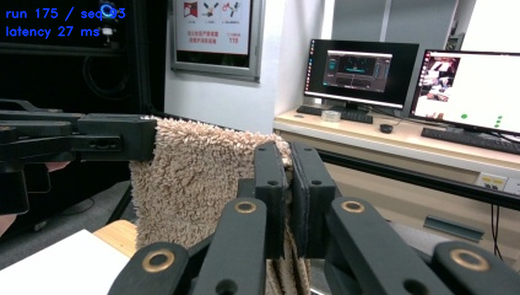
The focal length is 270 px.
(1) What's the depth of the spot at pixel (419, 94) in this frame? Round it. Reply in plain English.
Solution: The distance between the lens and the spot at pixel (419, 94) is 5 ft.
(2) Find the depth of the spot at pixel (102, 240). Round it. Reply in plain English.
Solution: In camera coordinates, the spot at pixel (102, 240) has a depth of 2 ft.
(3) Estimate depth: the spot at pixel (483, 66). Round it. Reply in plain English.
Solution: From the lens, the spot at pixel (483, 66) is about 4 ft away.
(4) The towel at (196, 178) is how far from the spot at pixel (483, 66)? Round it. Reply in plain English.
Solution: From the spot at pixel (483, 66) to the towel at (196, 178) it is 5 ft.
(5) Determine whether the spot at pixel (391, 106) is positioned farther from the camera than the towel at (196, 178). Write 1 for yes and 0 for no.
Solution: 1
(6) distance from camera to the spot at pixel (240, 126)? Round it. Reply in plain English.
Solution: The depth of the spot at pixel (240, 126) is 5 ft.
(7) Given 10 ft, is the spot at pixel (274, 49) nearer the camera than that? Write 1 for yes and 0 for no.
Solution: 1
